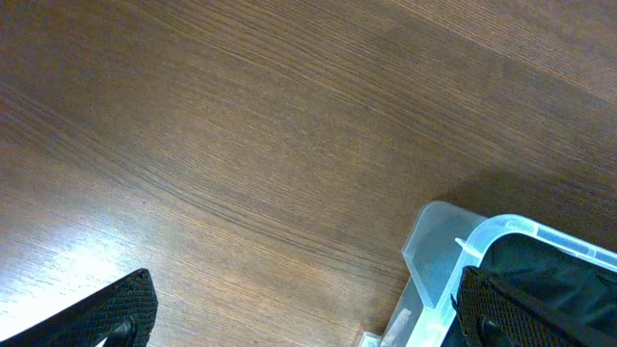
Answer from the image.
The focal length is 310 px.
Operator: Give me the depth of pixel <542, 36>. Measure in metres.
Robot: 0.307 metres
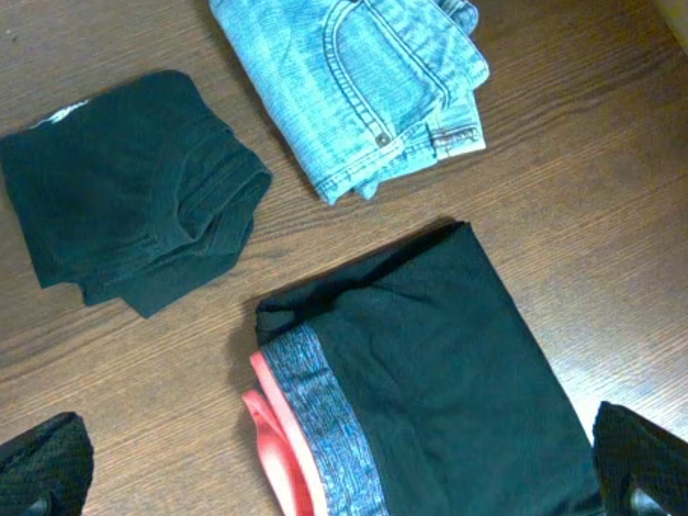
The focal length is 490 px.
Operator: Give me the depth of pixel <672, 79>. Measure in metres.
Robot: 0.416 metres
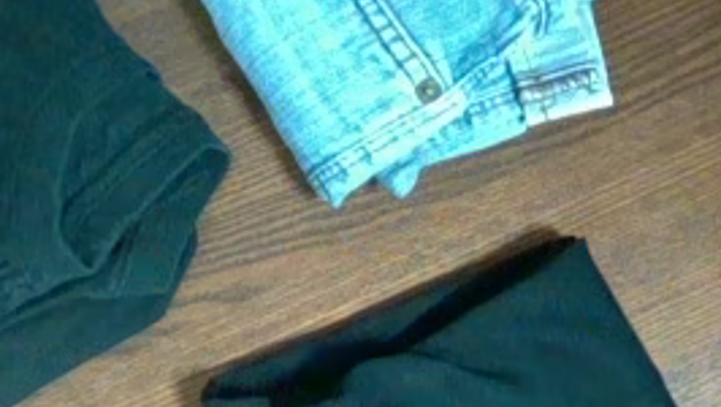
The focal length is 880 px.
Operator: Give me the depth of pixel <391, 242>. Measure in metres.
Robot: 0.372 metres
